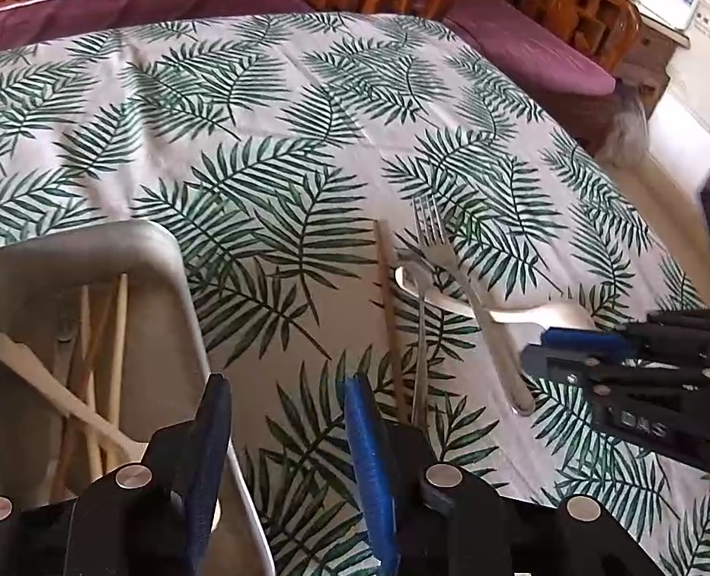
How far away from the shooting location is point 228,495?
0.209 metres

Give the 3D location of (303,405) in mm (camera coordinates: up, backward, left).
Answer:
(-65, -253, 27)

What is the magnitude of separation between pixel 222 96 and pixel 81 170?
0.161 m

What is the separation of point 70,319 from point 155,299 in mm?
55

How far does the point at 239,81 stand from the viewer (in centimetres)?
43.3

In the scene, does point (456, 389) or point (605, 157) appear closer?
point (456, 389)

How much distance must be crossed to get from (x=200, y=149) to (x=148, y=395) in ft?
0.709

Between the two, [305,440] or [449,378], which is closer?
[305,440]

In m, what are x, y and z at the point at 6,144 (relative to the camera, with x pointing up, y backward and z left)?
(0.127, -0.315, 0.303)

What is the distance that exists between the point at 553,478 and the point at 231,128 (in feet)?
1.213

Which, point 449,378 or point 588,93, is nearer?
point 449,378

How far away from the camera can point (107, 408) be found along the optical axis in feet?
0.707

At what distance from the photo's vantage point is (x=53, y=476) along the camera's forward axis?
184mm

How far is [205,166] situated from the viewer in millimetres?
348

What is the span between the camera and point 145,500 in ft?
0.238

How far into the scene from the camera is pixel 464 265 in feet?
1.138

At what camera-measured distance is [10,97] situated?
0.355 meters

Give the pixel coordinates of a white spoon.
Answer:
[46,377]
